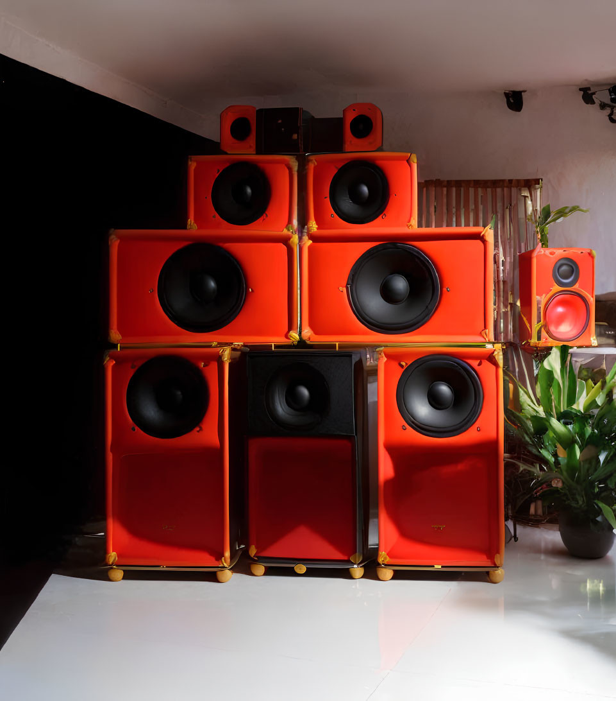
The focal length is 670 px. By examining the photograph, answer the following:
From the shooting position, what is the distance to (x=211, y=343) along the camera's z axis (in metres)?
1.97

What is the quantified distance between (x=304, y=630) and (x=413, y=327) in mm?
868

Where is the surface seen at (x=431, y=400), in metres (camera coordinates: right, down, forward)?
(0.35, 0.14, 1.92)

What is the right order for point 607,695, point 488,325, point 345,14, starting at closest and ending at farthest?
point 607,695 < point 488,325 < point 345,14

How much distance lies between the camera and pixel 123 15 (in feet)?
7.57

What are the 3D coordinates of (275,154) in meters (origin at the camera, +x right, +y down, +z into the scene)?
(-0.10, -0.62, 2.11)

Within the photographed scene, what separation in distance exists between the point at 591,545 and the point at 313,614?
3.21 ft

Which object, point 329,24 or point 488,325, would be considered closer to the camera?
point 488,325

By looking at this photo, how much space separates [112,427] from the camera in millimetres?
1963

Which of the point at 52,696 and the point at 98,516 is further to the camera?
the point at 98,516

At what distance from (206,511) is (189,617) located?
34 centimetres

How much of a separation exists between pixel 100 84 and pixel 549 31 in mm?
1773

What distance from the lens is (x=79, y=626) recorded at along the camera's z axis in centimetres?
164

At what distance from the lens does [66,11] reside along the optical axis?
2.25 metres

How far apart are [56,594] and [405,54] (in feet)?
7.71

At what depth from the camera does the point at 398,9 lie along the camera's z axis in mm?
2332

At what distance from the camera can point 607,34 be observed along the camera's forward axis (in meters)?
2.55

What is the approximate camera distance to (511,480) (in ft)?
8.30

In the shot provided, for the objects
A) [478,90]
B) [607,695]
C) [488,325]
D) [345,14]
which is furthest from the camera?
[478,90]

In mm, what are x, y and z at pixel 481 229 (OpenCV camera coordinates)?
(496, -346, 1914)

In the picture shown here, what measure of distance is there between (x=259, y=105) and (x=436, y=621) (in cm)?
247

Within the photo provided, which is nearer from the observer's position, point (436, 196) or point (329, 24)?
point (329, 24)

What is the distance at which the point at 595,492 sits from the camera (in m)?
2.10
